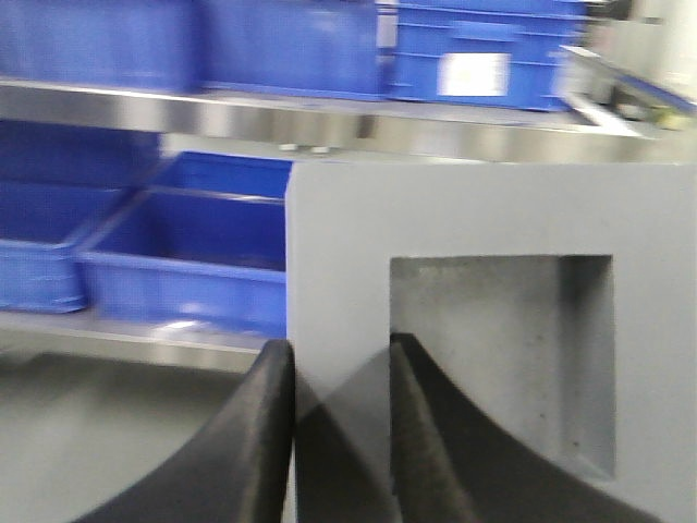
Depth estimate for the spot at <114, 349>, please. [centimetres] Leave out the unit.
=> 107.8
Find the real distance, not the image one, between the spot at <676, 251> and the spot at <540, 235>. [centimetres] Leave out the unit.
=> 3.0
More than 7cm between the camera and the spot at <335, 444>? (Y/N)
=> Y.
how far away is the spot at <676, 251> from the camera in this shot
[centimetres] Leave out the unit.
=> 11.6
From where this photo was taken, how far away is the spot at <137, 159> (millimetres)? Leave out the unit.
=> 1327
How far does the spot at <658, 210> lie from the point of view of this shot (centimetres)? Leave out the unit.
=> 11.5
